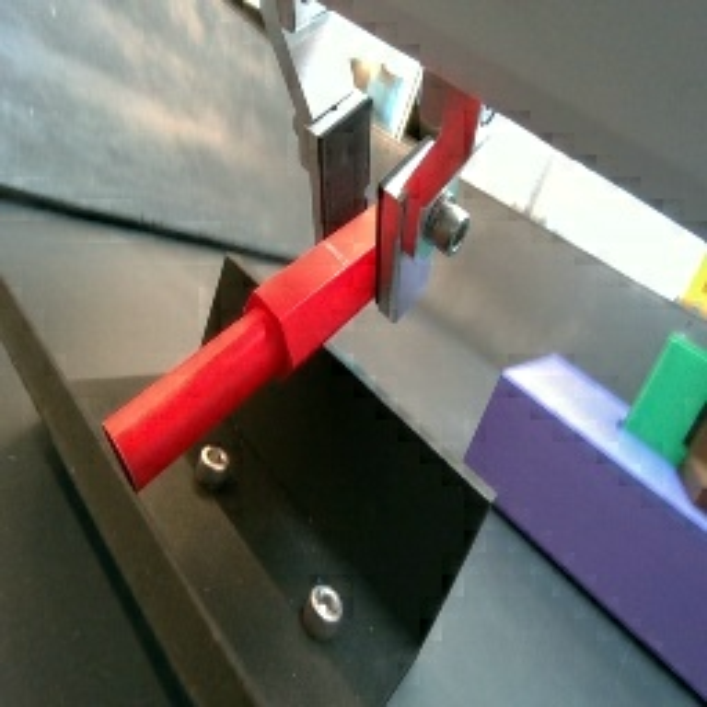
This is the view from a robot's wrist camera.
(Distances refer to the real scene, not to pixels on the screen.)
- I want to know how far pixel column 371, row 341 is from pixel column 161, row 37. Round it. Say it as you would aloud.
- Twenty-five centimetres
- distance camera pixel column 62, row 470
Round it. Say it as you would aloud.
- Twelve centimetres
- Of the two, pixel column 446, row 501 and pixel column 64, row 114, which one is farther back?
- Pixel column 64, row 114
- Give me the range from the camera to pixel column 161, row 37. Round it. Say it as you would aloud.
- Thirty-five centimetres
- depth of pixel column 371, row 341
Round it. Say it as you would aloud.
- Thirty-seven centimetres
